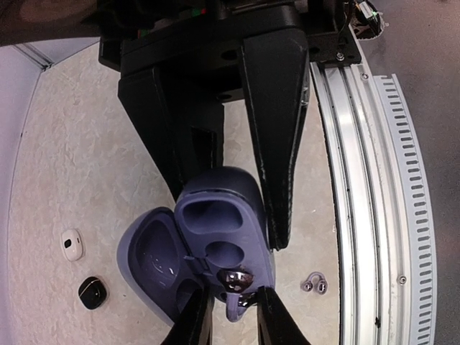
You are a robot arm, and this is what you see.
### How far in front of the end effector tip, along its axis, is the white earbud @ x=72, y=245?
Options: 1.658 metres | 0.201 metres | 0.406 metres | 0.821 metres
0.201 metres

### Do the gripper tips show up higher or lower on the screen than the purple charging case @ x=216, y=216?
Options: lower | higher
lower

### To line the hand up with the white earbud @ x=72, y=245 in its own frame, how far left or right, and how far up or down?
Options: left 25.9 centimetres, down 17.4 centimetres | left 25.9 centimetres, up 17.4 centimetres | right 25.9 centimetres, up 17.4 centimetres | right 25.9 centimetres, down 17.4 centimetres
left 25.9 centimetres, down 17.4 centimetres

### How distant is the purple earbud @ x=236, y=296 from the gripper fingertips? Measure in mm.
10 millimetres

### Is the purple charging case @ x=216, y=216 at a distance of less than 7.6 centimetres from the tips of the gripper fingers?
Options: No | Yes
Yes

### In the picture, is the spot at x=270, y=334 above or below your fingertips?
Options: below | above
below

